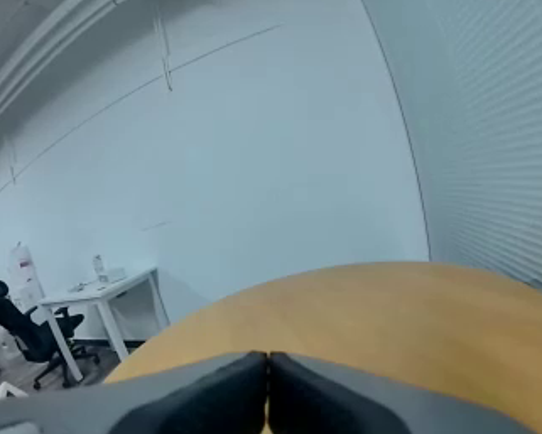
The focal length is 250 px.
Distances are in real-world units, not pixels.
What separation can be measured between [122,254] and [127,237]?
17.4cm

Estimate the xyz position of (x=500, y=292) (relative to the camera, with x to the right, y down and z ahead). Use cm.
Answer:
(50.7, 16.3, 43.6)

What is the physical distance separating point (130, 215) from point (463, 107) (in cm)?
219.8

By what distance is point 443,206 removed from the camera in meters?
0.962

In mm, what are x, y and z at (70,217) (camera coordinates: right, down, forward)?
(-1983, -16, 2135)

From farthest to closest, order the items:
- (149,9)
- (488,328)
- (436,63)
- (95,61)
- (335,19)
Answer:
(95,61), (149,9), (335,19), (436,63), (488,328)

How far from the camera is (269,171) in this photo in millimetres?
1655

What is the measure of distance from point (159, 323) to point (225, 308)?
5.072 ft

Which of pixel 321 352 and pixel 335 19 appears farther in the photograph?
pixel 335 19

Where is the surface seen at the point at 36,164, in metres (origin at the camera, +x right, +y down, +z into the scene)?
(-2.598, -0.608, 2.212)

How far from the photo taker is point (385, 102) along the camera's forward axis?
4.699ft

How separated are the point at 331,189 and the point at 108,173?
1.821 m

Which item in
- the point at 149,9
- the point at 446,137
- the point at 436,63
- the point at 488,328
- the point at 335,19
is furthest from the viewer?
the point at 149,9

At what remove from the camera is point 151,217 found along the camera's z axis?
1.899 metres

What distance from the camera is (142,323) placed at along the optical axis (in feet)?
6.690

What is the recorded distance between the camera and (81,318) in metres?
2.005

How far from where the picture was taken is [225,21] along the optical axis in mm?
1603

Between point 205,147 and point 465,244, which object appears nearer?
point 465,244

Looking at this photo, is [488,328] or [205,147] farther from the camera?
[205,147]

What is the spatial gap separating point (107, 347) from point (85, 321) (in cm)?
37.2

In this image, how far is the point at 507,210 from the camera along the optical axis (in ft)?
1.772

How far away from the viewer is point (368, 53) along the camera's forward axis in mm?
1416

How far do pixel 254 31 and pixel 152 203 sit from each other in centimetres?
147.3
